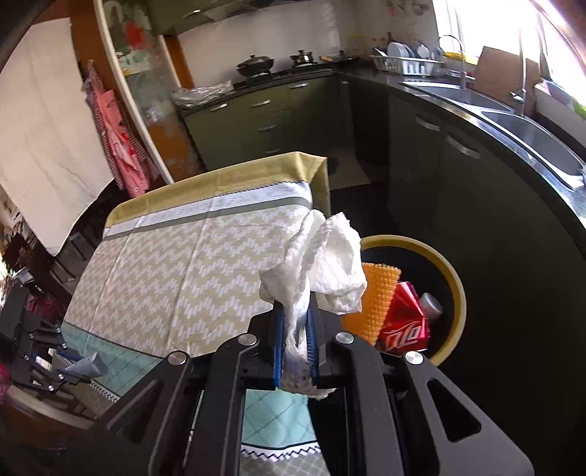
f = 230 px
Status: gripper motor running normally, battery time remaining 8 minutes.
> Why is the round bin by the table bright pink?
The round bin isn't pink; it is dark inside with a yellowish rim.
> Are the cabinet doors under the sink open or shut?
The cabinet doors under the sink are shut.
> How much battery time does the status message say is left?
8 minutes
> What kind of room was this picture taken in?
It was taken in a kitchen with dark cabinets and a long countertop.
> how far away is the point at (407, 319) from the camera in this shot
~26.7 centimeters
